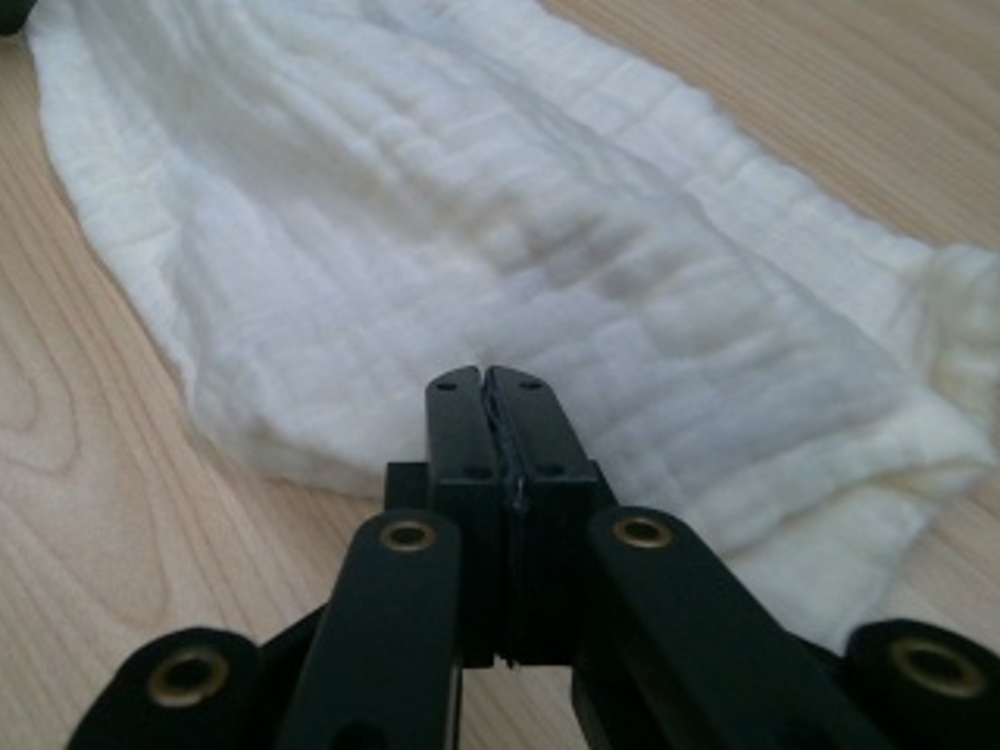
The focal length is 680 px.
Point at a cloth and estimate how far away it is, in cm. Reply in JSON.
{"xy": [407, 189], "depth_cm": 14.0}
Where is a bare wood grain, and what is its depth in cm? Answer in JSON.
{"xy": [14, 526], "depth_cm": 12.7}
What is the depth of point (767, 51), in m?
0.18
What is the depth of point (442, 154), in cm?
13.9
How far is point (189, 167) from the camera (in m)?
0.16
